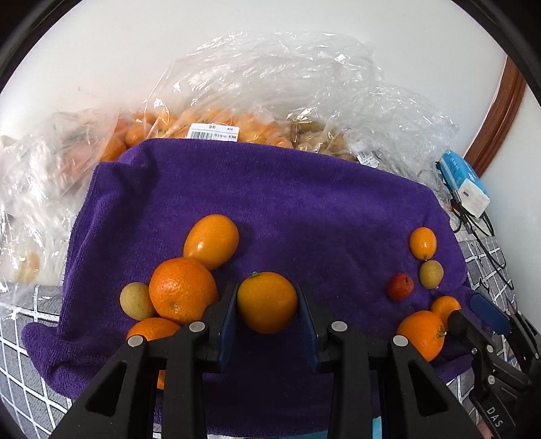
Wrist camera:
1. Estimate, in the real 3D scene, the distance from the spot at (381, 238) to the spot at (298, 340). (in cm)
13
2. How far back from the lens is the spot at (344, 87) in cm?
21
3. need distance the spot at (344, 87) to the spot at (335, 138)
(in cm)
9
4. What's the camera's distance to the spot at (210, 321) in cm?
8
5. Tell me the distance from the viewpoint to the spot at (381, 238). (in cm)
18
